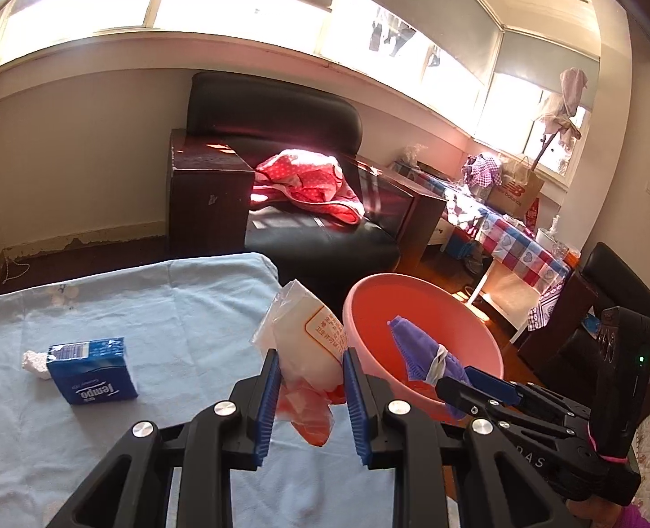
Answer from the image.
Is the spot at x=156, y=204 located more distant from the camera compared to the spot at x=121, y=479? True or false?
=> True.
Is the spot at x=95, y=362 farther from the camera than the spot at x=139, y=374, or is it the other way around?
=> spot at x=139, y=374
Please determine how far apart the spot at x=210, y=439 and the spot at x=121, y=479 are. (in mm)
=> 30
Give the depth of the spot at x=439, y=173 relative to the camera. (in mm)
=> 1739
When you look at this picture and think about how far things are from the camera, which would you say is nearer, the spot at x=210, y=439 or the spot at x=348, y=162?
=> spot at x=210, y=439
